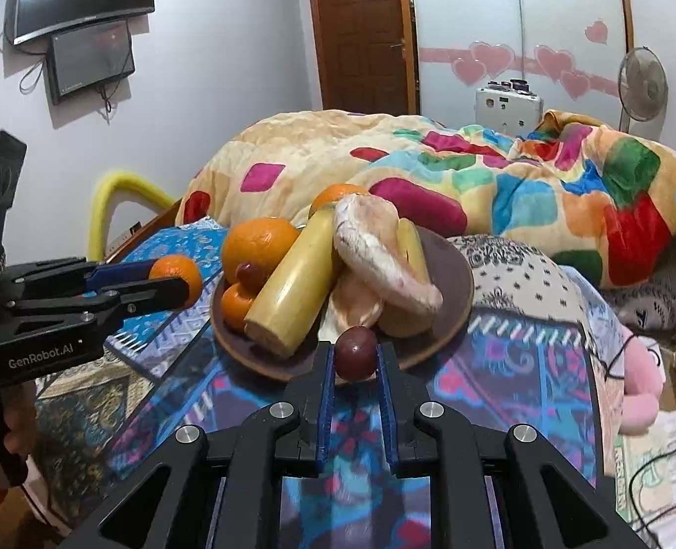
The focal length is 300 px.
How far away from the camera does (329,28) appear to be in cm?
202.7

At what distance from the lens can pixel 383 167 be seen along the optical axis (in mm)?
461

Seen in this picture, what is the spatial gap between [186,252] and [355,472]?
0.308m

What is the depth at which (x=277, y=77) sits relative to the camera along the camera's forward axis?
6.443ft

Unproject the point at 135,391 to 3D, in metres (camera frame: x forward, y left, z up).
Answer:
(0.173, 0.147, -0.083)

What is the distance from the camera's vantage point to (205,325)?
22.5cm

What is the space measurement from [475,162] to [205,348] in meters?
0.587

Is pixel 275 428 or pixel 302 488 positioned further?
pixel 302 488

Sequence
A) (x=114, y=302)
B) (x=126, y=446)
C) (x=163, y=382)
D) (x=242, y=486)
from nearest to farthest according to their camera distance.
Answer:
(x=242, y=486) < (x=114, y=302) < (x=126, y=446) < (x=163, y=382)

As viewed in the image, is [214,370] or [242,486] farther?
[214,370]

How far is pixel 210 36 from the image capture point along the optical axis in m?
1.260

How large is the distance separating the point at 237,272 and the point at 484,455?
0.166 m

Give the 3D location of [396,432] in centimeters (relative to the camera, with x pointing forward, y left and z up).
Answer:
(6.9, -1.5, -4.0)

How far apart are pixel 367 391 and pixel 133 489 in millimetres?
135

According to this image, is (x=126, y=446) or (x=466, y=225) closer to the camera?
(x=126, y=446)

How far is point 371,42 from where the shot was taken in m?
1.998

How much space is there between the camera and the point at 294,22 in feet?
6.394

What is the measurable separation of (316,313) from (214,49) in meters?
1.916

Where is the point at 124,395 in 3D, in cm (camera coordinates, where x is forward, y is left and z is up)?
(17.0, 15.7, -8.7)

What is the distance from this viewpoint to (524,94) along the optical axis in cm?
117.8

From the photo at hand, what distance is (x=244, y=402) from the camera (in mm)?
164

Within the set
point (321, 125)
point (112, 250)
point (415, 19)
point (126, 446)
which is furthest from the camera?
point (415, 19)

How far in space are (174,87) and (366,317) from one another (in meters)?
1.660
